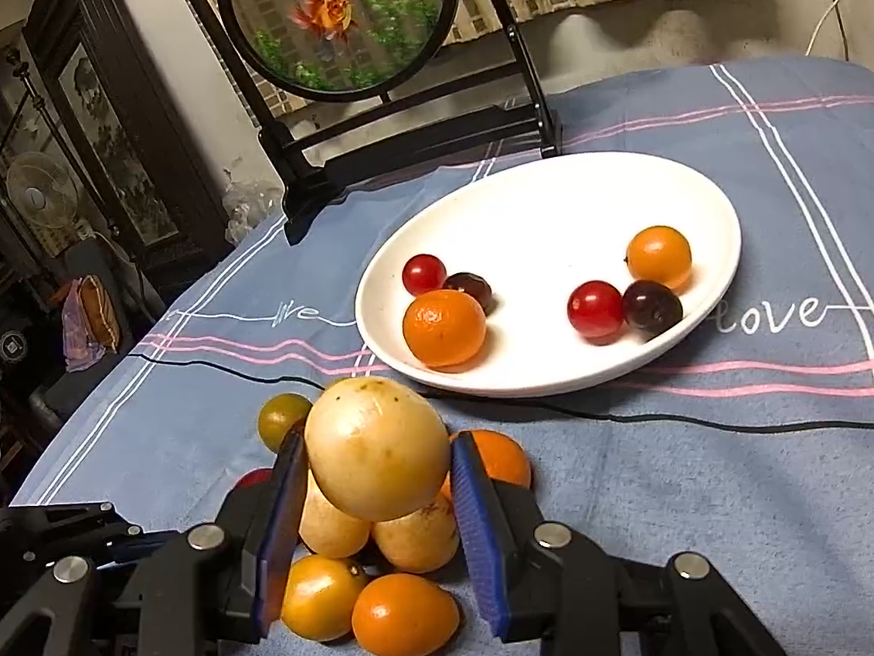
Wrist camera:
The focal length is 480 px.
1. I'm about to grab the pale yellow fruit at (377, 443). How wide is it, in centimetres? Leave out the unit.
3.4
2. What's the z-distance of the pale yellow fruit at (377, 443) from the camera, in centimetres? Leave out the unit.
10.6
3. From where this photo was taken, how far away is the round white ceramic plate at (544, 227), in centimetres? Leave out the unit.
34.4
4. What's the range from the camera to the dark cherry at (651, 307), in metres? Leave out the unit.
0.200
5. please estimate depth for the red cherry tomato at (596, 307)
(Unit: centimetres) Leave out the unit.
22.1
